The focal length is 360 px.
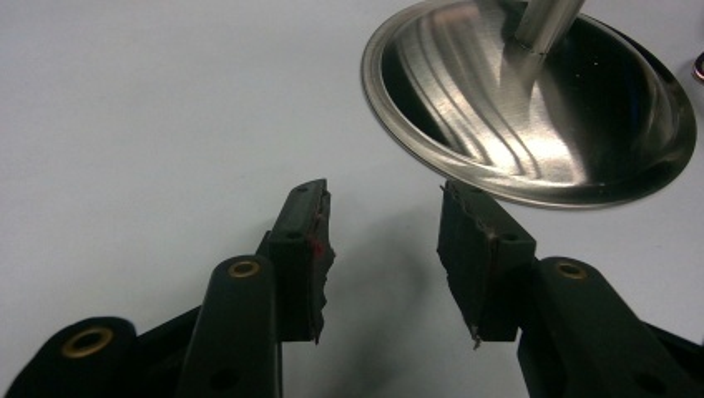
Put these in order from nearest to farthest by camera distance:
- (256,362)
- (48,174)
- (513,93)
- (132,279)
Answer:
(256,362)
(132,279)
(48,174)
(513,93)

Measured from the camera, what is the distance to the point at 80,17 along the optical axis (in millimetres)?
190

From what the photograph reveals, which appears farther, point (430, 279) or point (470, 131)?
point (470, 131)

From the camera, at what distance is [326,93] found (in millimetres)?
161

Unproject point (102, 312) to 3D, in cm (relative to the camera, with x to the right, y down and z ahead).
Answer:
(-7.3, 3.3, 10.5)

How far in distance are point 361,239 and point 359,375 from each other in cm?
4.1

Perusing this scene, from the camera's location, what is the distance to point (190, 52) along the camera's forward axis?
0.575ft

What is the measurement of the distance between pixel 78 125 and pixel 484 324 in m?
0.167

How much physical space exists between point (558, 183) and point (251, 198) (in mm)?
112

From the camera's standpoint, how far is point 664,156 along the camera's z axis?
14.0 cm

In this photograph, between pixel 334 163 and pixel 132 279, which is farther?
pixel 334 163

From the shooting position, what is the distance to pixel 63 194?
0.127 m

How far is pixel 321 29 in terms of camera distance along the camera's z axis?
7.44 inches

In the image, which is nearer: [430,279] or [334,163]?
[430,279]

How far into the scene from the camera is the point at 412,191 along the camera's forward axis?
0.132 m

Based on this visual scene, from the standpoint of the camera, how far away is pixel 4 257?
0.113m

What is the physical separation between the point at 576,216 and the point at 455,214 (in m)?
0.071

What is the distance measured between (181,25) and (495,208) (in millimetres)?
188

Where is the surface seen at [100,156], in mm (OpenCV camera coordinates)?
(-97, -17, 137)

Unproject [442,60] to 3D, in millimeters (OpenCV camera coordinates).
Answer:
(42, -65, 168)

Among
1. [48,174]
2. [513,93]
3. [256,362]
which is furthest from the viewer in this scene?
[513,93]

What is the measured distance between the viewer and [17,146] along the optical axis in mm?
139

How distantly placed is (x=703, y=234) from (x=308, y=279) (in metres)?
0.141
